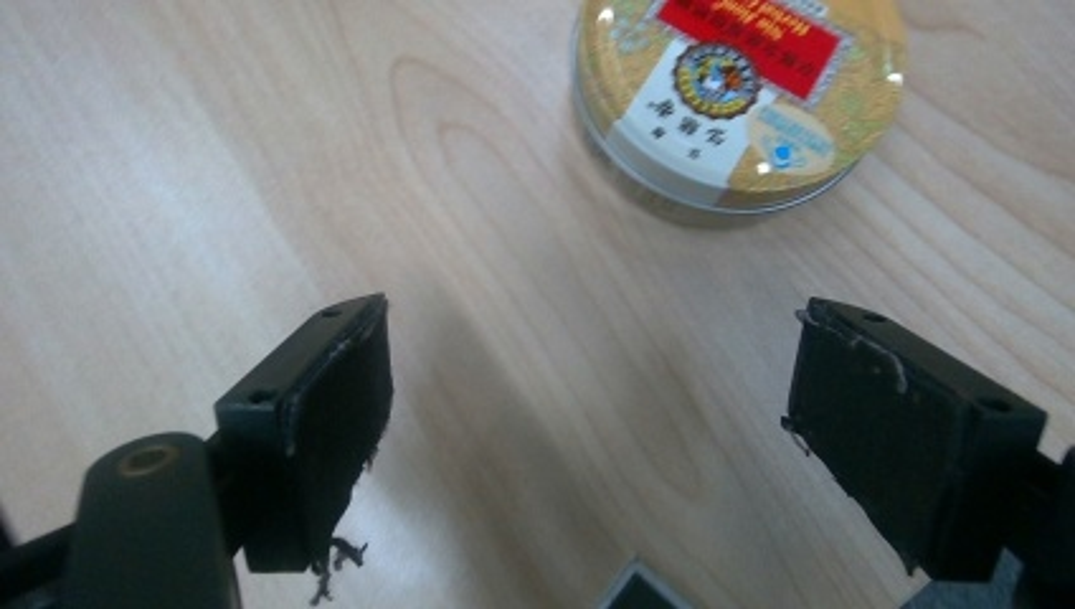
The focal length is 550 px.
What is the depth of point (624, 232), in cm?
13.1
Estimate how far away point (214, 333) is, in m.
0.123
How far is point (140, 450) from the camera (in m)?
0.061
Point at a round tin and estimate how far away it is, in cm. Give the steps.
Position in the image: (736, 92)
Endpoints: (579, 106), (896, 106)
Apparent size = 896 - 579 = 317 px
Physical size: about 6.6 cm
Distance = focal length * physical size / apparent size = 550 * 6.6 / 317 = 11.5 cm
